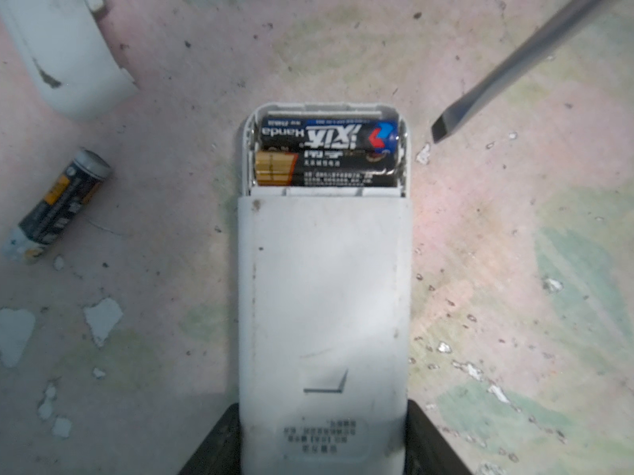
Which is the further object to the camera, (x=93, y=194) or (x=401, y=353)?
(x=93, y=194)

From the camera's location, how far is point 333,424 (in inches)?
3.05

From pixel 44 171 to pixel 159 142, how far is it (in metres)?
0.04

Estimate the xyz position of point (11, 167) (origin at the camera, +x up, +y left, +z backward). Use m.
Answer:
(0.024, 0.111, -0.101)

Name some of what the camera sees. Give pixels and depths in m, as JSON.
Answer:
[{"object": "white remote control", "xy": [322, 308], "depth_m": 0.079}]

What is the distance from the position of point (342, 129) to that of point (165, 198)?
0.219 ft

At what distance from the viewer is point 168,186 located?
99 mm

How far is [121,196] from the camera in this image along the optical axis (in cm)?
9.9

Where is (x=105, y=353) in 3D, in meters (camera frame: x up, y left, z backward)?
(-0.040, 0.078, -0.097)

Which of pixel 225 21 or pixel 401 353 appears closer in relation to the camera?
pixel 401 353

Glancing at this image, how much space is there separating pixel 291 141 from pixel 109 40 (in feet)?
0.25

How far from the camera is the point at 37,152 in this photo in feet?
0.33

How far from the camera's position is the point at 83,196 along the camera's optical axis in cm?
9.3

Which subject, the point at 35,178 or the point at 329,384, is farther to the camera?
the point at 35,178

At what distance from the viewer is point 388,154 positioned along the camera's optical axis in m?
0.09

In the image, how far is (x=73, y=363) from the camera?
0.10 meters

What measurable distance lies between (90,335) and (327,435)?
0.302ft

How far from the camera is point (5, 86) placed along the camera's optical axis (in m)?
0.10
